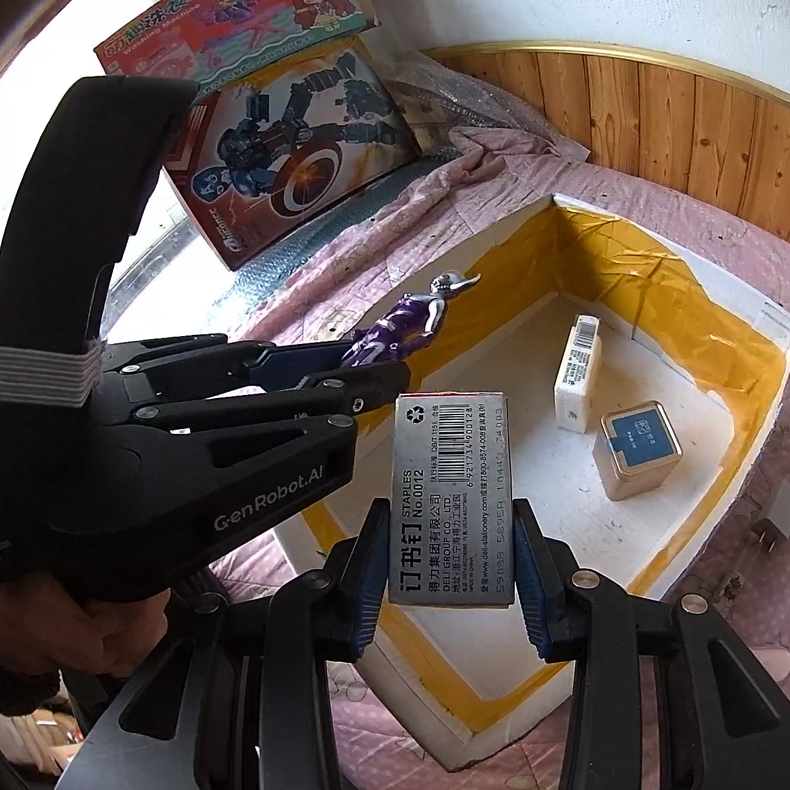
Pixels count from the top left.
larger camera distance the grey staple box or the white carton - the white carton
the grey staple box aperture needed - 3.7 centimeters
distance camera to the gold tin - 21.4 centimeters
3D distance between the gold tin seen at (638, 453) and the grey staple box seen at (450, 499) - 15.8 centimeters
